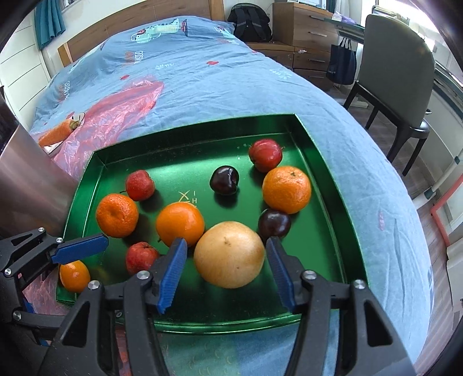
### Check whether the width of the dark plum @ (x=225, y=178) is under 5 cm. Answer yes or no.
yes

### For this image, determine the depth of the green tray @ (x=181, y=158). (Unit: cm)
21.7

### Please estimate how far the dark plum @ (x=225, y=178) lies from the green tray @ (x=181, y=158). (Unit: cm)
8.3

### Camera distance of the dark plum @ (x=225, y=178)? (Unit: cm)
16.4

